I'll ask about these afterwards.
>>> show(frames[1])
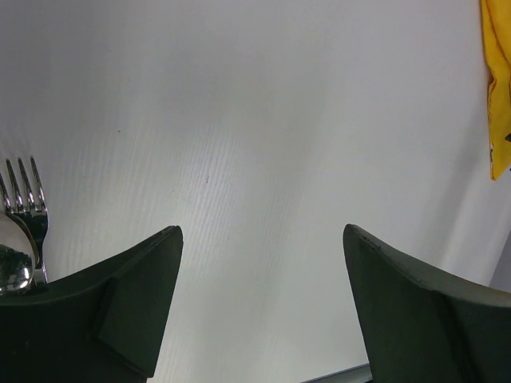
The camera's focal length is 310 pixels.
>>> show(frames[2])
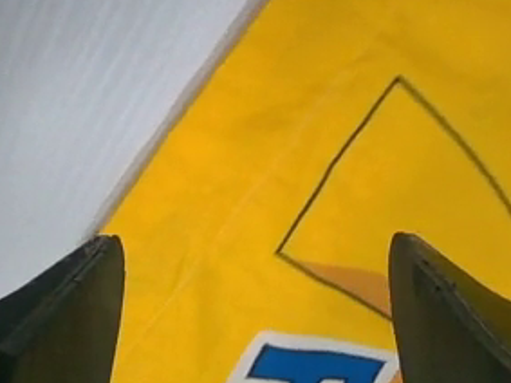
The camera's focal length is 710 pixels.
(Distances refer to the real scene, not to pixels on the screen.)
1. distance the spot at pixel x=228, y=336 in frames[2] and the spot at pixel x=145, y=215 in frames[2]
About 7.7 centimeters apart.
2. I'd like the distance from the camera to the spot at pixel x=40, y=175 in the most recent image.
26.7 centimeters, roughly.
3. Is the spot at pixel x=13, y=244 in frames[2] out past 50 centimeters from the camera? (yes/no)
No.
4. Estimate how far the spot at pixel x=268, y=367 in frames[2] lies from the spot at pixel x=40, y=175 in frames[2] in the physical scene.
Straight line: 14.5 centimeters.
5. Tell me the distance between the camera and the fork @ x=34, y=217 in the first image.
22.5 centimeters or so.
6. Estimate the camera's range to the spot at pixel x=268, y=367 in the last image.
Depth: 34.0 centimeters.
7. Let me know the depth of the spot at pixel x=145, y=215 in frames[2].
Close to 28.4 centimeters.
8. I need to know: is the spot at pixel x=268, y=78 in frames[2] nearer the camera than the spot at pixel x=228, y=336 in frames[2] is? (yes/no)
Yes.
